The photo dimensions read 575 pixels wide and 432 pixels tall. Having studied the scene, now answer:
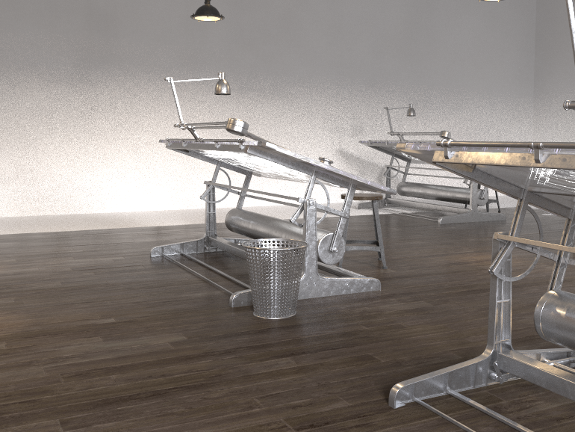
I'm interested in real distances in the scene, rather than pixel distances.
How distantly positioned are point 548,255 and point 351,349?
0.94m

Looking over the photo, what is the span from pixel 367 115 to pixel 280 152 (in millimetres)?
6482

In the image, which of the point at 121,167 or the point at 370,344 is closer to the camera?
the point at 370,344

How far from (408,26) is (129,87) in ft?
14.5

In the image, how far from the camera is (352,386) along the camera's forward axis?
2.51 metres

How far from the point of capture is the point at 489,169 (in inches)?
88.2

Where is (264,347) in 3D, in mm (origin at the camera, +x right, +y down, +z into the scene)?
(-100, 581, 2962)

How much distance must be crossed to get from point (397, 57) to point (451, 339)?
7.54 meters

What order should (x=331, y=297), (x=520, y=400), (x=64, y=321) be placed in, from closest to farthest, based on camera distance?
(x=520, y=400) < (x=64, y=321) < (x=331, y=297)

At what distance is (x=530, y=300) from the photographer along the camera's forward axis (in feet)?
12.6

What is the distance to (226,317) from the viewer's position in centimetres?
346

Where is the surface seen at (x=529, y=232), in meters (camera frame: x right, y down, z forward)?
(2.45, 0.17, 6.65)

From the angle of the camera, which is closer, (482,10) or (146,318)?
(146,318)

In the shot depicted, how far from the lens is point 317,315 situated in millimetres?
3511

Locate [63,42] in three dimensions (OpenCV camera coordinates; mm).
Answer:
(-2670, -2067, 7852)

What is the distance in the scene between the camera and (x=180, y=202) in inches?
342

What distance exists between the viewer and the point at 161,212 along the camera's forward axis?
834 cm

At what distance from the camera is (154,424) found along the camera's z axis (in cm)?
218

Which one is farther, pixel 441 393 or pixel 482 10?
pixel 482 10

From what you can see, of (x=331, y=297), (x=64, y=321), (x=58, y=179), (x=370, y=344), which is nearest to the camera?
(x=370, y=344)

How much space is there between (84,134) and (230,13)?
2491 millimetres

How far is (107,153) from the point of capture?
822 cm

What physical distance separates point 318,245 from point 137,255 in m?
1.88
